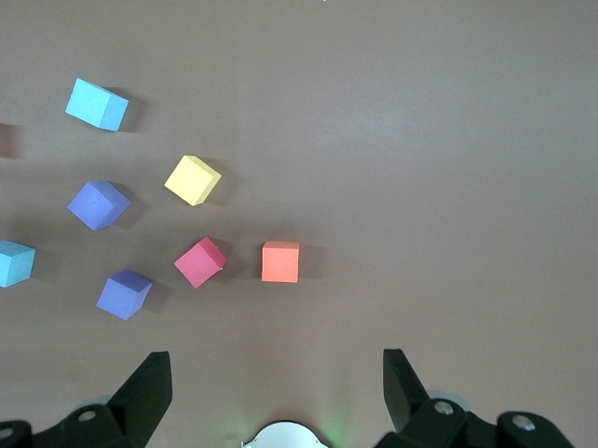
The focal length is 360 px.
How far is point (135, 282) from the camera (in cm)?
66.7
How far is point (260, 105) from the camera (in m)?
0.638
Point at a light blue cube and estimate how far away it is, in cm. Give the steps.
Position in the image: (100, 107)
Edges: (89, 124), (103, 89)
Apparent size = √((103 - 89)² + (124 - 89)²) = 38 px
Real size ≈ 6.1 cm
Depth = focal length · real size / apparent size = 360 · 6.1 / 38 = 57.8 cm
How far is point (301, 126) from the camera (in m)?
0.642
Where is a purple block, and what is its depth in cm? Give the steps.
Position in the image: (125, 291)
Edges: (114, 314), (134, 272)
Apparent size = √((134 - 114)² + (314 - 272)²) = 47 px
Real size ≈ 8.1 cm
Depth = focal length · real size / apparent size = 360 · 8.1 / 47 = 62.0 cm
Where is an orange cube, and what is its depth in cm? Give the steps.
Position in the image: (278, 254)
Edges: (263, 261), (298, 262)
Apparent size = √((298 - 263)² + (262 - 261)²) = 35 px
Real size ≈ 6.0 cm
Depth = focal length · real size / apparent size = 360 · 6.0 / 35 = 61.7 cm
